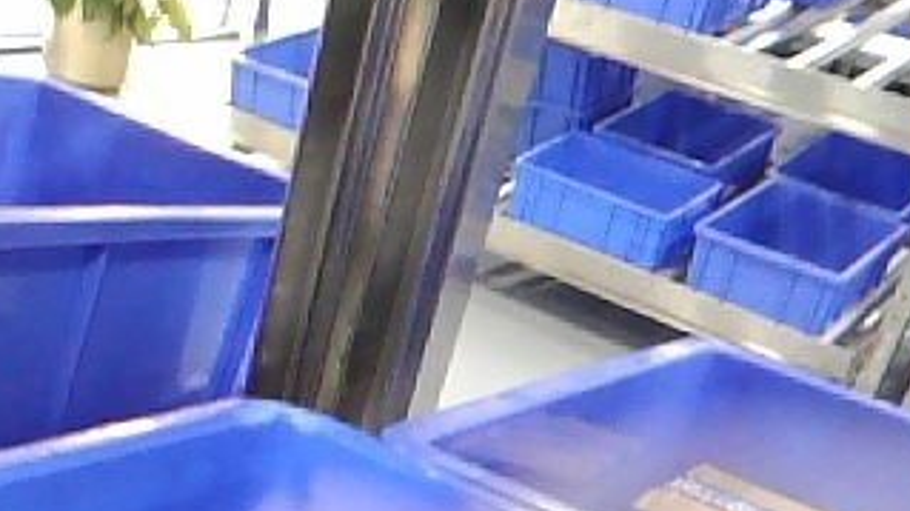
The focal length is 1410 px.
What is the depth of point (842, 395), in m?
0.813
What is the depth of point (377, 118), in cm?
69.8
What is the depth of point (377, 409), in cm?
75.0
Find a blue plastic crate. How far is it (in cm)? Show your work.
Pixel: (589, 189)
Opposite edges: (594, 245), (631, 149)
Size in pixels = √((631 − 594)² + (245 − 149)²) = 103 px
Actual size ≈ 18.6 cm
Distance = focal length × actual size / size in pixels = 1410 × 18.6 / 103 = 254.6 cm
